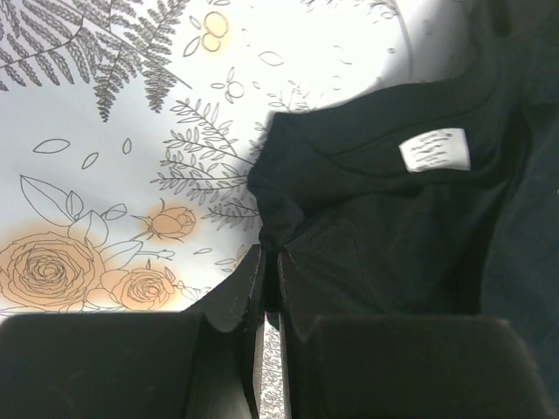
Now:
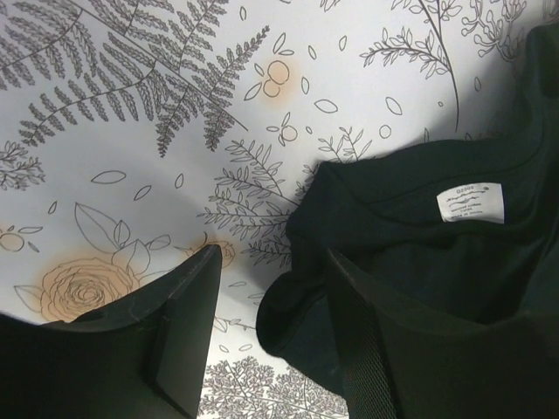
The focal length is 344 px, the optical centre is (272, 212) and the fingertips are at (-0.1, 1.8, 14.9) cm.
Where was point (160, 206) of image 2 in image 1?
[110, 174]
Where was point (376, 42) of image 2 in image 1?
out of view
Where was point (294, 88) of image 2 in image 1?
[235, 41]
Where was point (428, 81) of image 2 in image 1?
[375, 27]
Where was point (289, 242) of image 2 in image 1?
[251, 204]
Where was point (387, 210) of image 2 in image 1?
[350, 162]
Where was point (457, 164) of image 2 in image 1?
[413, 110]
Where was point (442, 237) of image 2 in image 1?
[409, 188]
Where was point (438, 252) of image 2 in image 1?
[406, 201]
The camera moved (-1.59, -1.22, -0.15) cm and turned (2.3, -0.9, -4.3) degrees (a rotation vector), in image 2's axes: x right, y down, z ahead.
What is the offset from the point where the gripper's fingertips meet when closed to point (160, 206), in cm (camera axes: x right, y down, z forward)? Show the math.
Same point in image 1: (110, 174)
Lens distortion: small
With the camera's turn undone = (110, 174) rotated by (-2.3, 0.9, 4.3) degrees = (120, 176)
Parallax in x = 120 - 160 = -40 px
Pixels from centre = 120 - 272 = -152 px
Depth = (focal length · move right - pixels from centre · move ahead) / parallax = (344 · (-1.59) - (-152) · (-0.15)) / (-40) = (-546.96 - 22.8) / (-40) = -569.76 / (-40) = 14.2 cm
Right of the camera = (x - centre x) · depth / focal length = (160 - 272) · 14.2 / 344 = -4.6 cm
Down from the camera = (y - centre y) · depth / focal length = (206 - 212) · 14.2 / 344 = -0.2 cm
Offset = (right, down, depth) - fingertips = (-4.6, -0.2, 14.2) - (-0.1, 1.8, 14.9) = (-4.5, -2.0, -0.7) cm
Between the fingers? no
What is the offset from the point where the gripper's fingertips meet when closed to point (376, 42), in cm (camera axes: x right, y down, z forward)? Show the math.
Same point in image 1: out of view, so can't triangulate
Estimated depth ≈ 13.4 cm
Right of the camera = (x - centre x) · depth / focal length = (376 - 272) · 13.4 / 344 = 4.1 cm
Down from the camera = (y - centre y) · depth / focal length = (42 - 212) · 13.4 / 344 = -6.6 cm
Offset = (right, down, depth) - fingertips = (4.1, -6.6, 13.4) - (-0.1, 1.8, 14.9) = (4.2, -8.4, -1.5) cm
Between the fingers? no
